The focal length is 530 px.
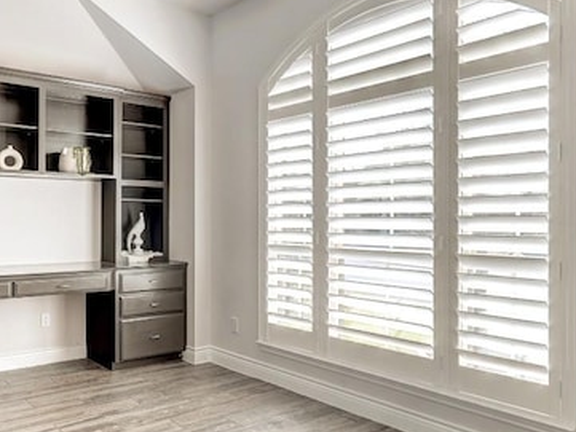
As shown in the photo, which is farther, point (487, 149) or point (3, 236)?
point (3, 236)

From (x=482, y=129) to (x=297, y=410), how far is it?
2112 mm

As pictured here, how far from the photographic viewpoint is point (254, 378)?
4.30 m

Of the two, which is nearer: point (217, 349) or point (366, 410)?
point (366, 410)

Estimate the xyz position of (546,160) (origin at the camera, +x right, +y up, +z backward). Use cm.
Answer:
(122, 27, -275)

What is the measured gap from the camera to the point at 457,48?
3.07 meters

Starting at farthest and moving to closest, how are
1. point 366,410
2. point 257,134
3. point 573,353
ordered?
point 257,134 > point 366,410 > point 573,353

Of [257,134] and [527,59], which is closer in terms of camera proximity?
[527,59]

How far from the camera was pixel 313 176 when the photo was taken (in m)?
3.84

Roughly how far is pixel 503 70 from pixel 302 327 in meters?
2.15

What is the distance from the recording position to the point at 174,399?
3711 mm

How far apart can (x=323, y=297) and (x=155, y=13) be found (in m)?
2.79

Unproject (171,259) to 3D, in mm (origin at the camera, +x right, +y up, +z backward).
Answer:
(-1107, -407, -4901)

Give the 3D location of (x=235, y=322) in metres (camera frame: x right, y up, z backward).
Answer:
(-0.47, -0.92, -4.55)

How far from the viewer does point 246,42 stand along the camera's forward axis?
4.46 m

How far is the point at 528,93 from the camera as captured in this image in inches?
110

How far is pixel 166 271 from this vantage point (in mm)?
4609

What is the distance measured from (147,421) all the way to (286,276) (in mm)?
1446

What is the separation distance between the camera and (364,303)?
11.6 feet

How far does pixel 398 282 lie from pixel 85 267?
2544 millimetres

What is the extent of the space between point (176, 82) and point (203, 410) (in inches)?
111

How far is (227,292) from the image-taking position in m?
4.65

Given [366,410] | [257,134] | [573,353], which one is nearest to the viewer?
[573,353]
